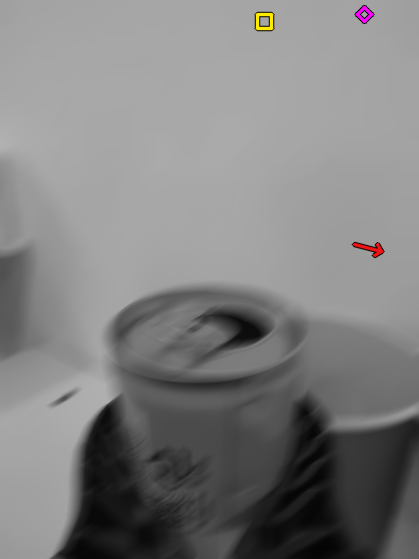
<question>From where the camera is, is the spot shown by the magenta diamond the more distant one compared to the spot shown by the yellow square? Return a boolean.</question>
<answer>false</answer>
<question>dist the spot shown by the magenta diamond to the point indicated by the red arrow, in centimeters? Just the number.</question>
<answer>21.6</answer>
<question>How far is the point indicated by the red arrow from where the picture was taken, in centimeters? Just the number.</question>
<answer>34.3</answer>
